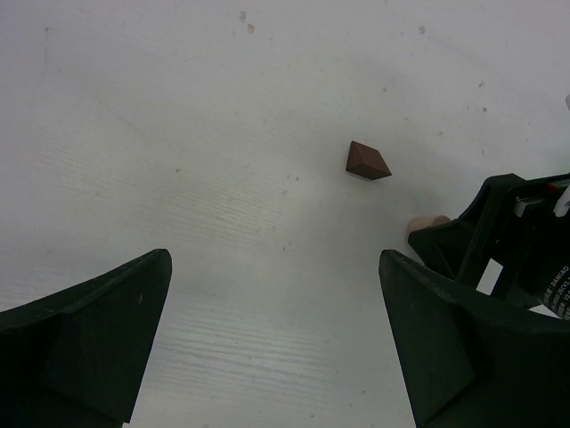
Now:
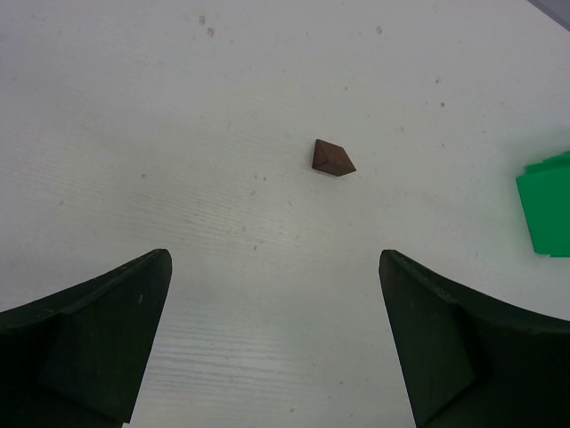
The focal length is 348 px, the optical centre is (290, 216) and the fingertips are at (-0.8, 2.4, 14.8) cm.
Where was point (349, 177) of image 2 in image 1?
[384, 181]
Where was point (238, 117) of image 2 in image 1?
[273, 115]
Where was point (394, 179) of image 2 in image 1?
[430, 185]
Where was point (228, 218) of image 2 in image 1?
[258, 216]
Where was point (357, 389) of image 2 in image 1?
[380, 399]
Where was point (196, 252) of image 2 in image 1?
[225, 250]
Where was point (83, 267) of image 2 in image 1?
[114, 258]
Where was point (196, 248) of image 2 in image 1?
[225, 245]
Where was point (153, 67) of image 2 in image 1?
[192, 62]
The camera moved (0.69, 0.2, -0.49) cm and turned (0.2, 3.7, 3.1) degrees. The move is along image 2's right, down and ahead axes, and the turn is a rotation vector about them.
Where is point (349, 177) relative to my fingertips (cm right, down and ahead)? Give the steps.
Same point in image 1: (384, 181)
Lens distortion: small
Without the rotation = (384, 181) rotated by (-0.2, -3.7, -3.1) degrees = (358, 178)
Parallax in x = 358 - 349 = 9 px, too small to triangulate
Estimated depth: about 32.7 cm
Right of the camera = (x - centre x) * depth / focal length = (349 - 290) * 32.7 / 348 = 5.5 cm
Down from the camera = (y - centre y) * depth / focal length = (177 - 216) * 32.7 / 348 = -3.7 cm
From the fingertips = (right, down, depth) - fingertips = (5.5, -3.7, 32.7) - (-0.8, 2.4, 14.8) = (6.3, -6.1, 17.9) cm
Would closing now pinch that exact spot? no
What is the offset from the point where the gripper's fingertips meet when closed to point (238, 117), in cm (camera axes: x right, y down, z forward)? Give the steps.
Same point in image 1: (273, 115)
Lens distortion: small
Without the rotation = (273, 115) rotated by (-0.2, -3.7, -3.1) degrees = (245, 117)
Parallax in x = 245 - 238 = 7 px, too small to triangulate
Estimated depth: about 28.6 cm
Right of the camera = (x - centre x) * depth / focal length = (238 - 290) * 28.6 / 348 = -4.3 cm
Down from the camera = (y - centre y) * depth / focal length = (117 - 216) * 28.6 / 348 = -8.1 cm
From the fingertips = (right, down, depth) - fingertips = (-4.3, -8.1, 28.6) - (-0.8, 2.4, 14.8) = (-3.5, -10.5, 13.8) cm
Would closing now pinch that exact spot? no
